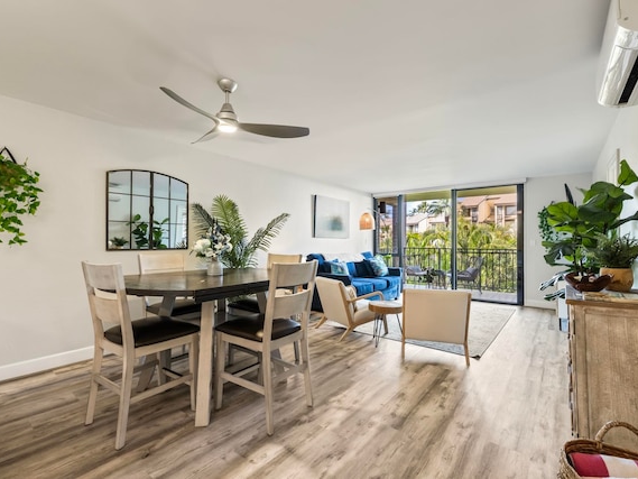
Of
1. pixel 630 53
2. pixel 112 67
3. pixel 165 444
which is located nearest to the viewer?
pixel 630 53

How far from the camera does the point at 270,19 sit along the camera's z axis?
1.68 meters

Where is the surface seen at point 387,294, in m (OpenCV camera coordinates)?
(1.22, 0.98, 5.53)

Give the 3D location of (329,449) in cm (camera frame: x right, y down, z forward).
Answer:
(6, 117, 173)

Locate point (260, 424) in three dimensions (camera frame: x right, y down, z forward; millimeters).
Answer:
(-371, 1172, 1939)

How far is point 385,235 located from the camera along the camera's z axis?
301 inches

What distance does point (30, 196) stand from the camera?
8.36ft

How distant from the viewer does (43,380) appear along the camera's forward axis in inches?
98.6

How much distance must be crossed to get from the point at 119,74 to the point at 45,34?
451 millimetres

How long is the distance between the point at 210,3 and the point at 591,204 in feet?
8.41

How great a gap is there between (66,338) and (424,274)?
21.2 ft

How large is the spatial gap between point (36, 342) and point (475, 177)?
21.4ft

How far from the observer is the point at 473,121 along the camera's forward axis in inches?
122

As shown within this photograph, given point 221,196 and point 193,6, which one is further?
point 221,196

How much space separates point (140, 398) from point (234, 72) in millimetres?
2209

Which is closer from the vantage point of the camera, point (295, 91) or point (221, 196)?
point (295, 91)

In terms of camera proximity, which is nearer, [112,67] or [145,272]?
[112,67]

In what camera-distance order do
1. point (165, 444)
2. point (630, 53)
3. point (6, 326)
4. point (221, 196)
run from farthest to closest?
point (221, 196), point (6, 326), point (165, 444), point (630, 53)

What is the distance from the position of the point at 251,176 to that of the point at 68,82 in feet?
8.29

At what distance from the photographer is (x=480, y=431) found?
192 centimetres

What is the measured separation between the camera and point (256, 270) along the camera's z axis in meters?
2.87

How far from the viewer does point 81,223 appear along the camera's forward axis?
9.61 ft

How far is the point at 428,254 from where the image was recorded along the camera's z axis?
7120mm
